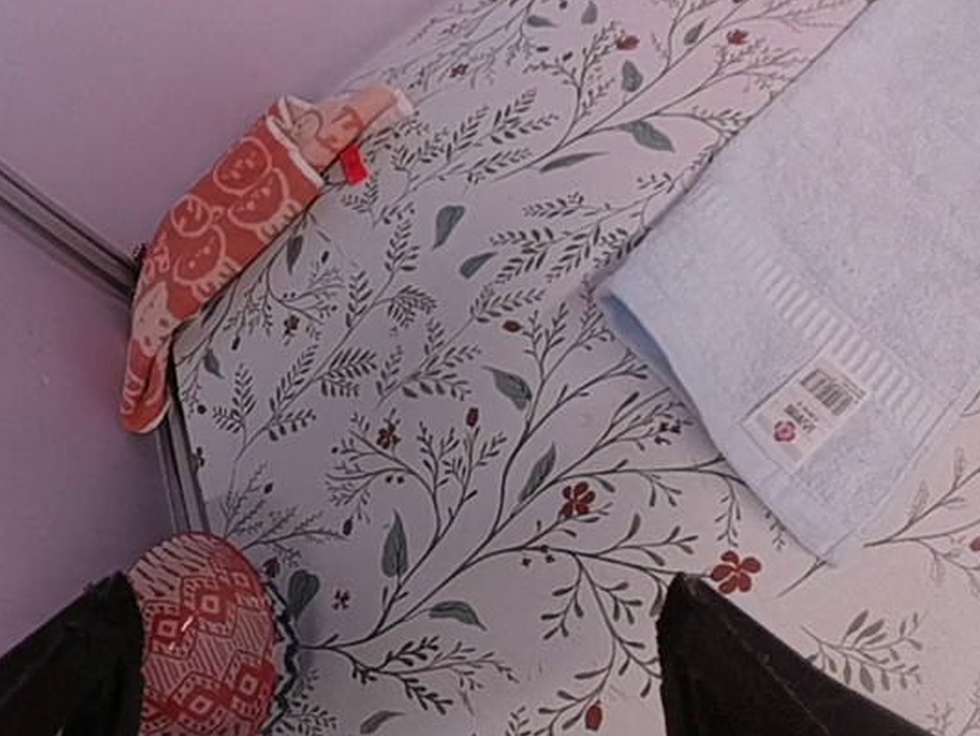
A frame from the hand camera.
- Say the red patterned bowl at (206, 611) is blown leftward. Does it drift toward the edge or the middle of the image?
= the edge
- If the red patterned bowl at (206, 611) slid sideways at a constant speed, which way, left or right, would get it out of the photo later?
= right
